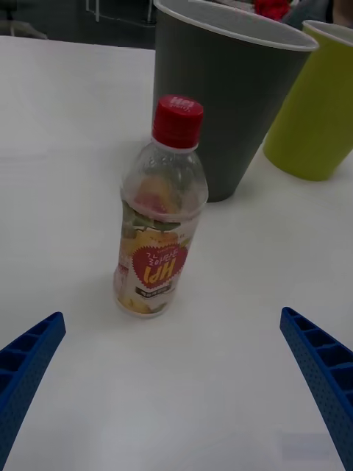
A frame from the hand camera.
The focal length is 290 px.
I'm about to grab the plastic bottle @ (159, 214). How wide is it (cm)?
Approximately 6.4cm.
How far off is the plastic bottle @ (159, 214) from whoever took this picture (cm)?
20.4cm or so.
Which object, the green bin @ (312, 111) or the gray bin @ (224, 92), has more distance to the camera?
The more distant is the green bin.
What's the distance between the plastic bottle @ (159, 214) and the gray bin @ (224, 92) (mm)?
approx 204mm
